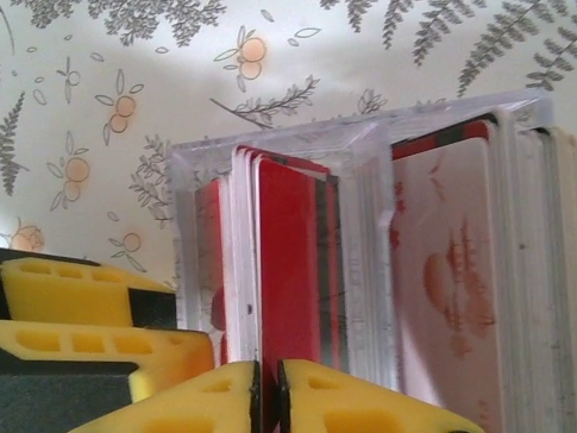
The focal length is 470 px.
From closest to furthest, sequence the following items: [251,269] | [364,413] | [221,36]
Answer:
[364,413], [251,269], [221,36]

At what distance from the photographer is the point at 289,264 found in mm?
100

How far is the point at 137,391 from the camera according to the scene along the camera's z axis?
10.9cm

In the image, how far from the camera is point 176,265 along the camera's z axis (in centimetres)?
18.3

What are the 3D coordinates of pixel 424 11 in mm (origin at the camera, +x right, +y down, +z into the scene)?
(47, -72, 162)

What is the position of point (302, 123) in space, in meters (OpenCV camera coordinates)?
(0.005, -0.035, 0.175)

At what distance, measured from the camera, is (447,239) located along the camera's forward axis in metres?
0.091

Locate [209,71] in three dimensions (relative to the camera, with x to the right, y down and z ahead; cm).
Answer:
(-3.2, -5.8, 18.5)

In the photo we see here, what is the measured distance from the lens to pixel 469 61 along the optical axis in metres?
0.159

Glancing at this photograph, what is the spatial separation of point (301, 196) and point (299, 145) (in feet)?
0.242

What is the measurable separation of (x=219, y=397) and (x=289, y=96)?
12.7cm

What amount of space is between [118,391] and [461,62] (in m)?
0.146

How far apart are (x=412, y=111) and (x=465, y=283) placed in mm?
91

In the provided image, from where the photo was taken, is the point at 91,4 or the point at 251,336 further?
the point at 91,4

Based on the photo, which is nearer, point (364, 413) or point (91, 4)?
point (364, 413)

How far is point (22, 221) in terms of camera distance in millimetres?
213

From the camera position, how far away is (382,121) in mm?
164

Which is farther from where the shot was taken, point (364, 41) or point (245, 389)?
point (364, 41)

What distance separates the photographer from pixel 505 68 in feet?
0.511

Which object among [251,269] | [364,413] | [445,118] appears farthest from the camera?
[445,118]

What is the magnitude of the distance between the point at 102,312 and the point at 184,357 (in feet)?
0.152

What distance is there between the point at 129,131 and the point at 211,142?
0.130 feet

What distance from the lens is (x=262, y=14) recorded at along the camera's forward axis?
0.586ft
